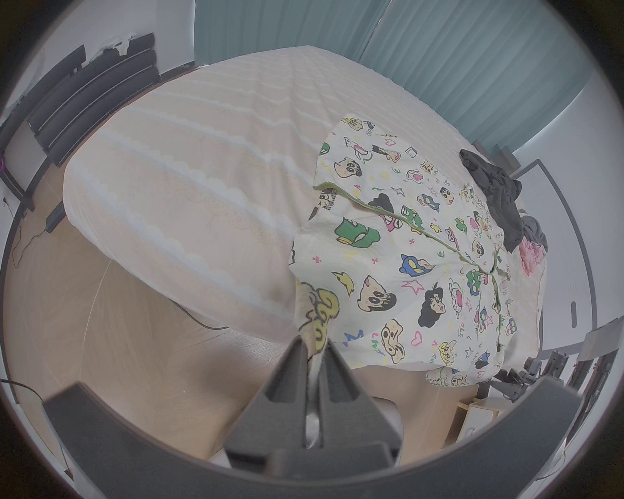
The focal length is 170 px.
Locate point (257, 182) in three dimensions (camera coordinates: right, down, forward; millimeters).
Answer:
(-60, -75, 176)

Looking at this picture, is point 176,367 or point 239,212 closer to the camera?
point 239,212

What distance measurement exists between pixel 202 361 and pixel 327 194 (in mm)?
590

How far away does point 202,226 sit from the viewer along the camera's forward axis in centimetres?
14.7

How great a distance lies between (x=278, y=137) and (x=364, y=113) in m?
0.29

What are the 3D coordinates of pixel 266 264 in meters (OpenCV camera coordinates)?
(-0.042, 0.014, 0.155)

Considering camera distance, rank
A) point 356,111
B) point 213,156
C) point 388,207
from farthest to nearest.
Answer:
point 356,111
point 388,207
point 213,156

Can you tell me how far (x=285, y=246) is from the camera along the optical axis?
0.16 m

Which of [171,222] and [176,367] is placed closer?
[171,222]

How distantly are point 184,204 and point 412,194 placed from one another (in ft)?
1.07

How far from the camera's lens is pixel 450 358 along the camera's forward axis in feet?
0.61

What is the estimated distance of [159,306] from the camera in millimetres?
425

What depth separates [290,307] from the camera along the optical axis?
0.514 feet

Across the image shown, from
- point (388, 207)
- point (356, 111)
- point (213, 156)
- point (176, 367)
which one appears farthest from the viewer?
point (176, 367)

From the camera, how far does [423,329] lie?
0.18 meters

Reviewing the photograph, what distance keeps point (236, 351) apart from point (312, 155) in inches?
22.39

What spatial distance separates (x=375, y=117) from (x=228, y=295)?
0.50 metres

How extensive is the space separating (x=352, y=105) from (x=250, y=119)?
28.4cm

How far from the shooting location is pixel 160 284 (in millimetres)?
157

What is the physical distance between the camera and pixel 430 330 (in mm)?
182

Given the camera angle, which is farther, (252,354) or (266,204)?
(252,354)

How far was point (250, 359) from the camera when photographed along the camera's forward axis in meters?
0.46

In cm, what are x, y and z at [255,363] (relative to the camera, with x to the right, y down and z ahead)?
(-17.9, 36.5, 46.2)
